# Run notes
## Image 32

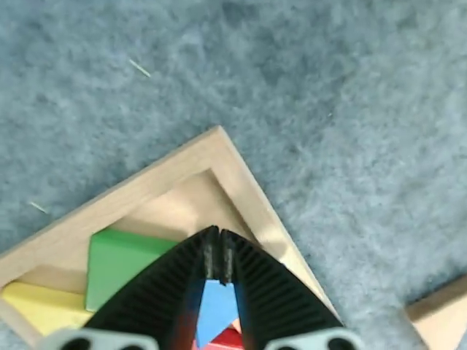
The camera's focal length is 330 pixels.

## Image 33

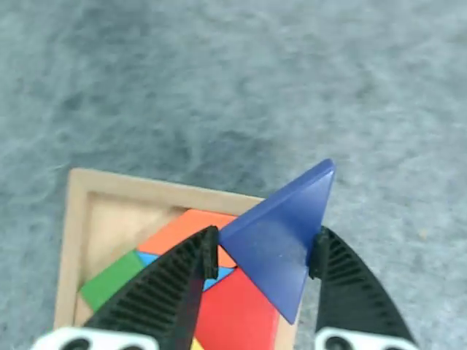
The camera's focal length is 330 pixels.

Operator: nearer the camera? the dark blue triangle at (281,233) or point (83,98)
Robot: The dark blue triangle at (281,233) is nearer the lens.
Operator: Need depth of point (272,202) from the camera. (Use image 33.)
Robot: About 112 mm from the camera.
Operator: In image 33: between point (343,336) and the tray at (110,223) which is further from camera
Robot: the tray at (110,223)
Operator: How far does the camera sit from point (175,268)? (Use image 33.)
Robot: 99 mm, roughly.
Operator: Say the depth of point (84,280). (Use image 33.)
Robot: Looks like 169 mm.
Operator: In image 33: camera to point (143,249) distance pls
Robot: Maybe 161 mm.
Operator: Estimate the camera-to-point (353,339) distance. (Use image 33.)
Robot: That's 75 mm.
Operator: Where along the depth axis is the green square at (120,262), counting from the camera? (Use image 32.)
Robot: It's 123 mm away.
